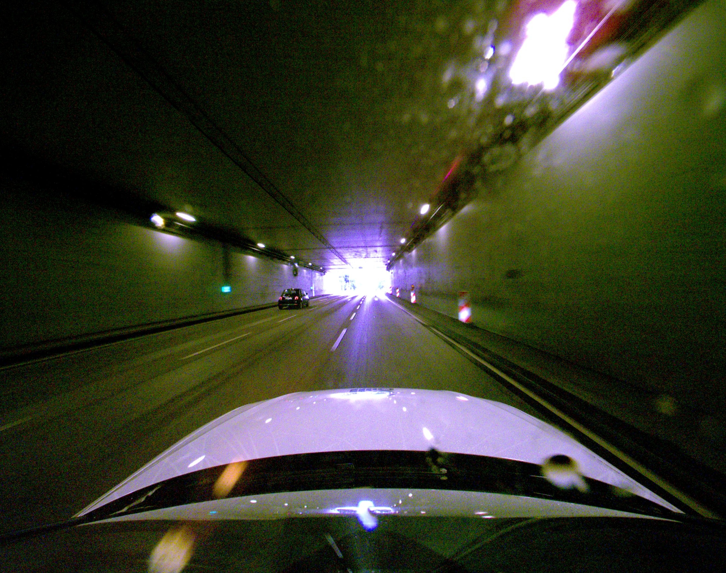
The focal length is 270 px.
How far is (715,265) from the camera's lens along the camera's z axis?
273 centimetres

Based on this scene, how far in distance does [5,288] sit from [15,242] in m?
1.18

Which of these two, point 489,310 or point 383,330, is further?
point 383,330

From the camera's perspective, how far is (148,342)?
828 cm

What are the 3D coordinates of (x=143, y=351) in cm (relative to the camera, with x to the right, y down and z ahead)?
(-586, 171, 708)

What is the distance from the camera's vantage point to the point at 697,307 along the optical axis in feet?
9.50

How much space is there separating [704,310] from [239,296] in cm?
2010

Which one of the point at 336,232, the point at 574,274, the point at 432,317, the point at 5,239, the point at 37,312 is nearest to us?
the point at 574,274

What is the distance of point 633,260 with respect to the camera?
11.7 feet

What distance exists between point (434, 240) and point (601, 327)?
10.6 metres

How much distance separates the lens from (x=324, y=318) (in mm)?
13108

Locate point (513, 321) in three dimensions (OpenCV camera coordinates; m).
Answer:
(3.56, 0.88, 6.63)

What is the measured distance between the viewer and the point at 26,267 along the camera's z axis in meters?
7.15

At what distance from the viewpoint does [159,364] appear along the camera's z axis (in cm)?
568

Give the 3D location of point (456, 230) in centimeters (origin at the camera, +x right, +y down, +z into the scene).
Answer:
(343, -206, 1054)

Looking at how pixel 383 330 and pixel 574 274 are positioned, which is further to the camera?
pixel 383 330

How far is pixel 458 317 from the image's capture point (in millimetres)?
9641

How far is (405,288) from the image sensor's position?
27407mm

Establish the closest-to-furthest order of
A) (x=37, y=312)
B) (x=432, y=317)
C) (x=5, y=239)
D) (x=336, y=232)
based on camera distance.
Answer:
(x=5, y=239) < (x=37, y=312) < (x=432, y=317) < (x=336, y=232)

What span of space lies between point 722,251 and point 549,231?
264 centimetres

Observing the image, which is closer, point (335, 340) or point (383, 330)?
point (335, 340)

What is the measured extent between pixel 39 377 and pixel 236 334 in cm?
451

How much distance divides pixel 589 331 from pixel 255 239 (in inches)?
749
